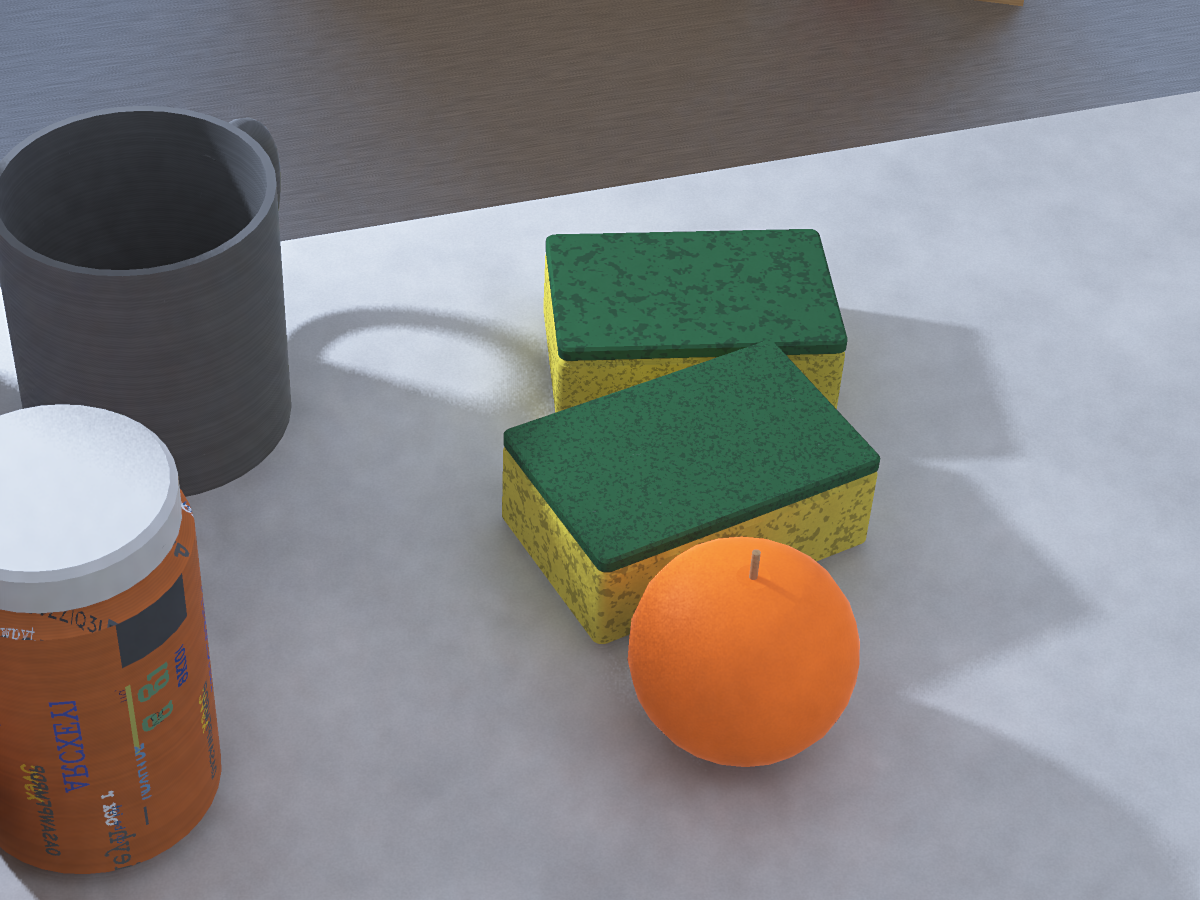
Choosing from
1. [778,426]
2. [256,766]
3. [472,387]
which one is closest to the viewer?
[256,766]

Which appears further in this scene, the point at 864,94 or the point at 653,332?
the point at 864,94

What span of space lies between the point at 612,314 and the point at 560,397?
3.4 centimetres

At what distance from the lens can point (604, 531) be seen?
69.0cm

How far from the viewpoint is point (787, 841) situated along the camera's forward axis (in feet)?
2.149

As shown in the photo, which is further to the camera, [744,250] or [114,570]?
[744,250]

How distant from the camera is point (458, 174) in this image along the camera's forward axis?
85.76 inches

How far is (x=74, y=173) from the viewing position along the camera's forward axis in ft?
2.467

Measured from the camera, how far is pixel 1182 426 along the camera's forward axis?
2.617 feet

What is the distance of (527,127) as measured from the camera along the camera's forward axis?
2.242 meters

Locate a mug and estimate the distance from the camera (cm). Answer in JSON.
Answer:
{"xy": [161, 322], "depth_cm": 69.6}

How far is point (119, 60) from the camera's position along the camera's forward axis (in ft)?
7.537

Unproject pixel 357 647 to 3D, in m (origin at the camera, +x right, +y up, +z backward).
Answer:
(-0.077, -0.062, -0.703)

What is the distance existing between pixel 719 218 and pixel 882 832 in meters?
0.301

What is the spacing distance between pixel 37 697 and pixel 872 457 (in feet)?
0.923

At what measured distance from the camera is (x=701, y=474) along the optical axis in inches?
27.97

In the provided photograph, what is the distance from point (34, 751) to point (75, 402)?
16.2 centimetres

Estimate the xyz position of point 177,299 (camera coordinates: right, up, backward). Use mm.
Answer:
(-132, 47, -693)
